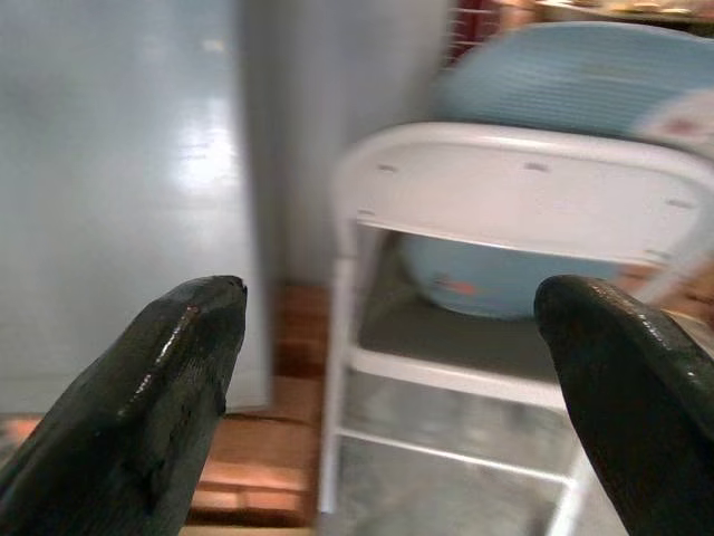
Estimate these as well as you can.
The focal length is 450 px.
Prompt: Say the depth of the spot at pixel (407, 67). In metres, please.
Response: 0.874 m

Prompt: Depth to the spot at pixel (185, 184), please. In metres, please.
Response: 0.539 m

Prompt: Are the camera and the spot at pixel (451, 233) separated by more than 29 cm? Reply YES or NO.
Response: YES

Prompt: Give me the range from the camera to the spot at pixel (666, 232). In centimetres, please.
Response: 49.4 cm

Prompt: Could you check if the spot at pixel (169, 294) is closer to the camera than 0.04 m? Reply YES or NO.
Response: NO

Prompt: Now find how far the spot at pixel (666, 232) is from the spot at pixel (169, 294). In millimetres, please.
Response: 557 mm

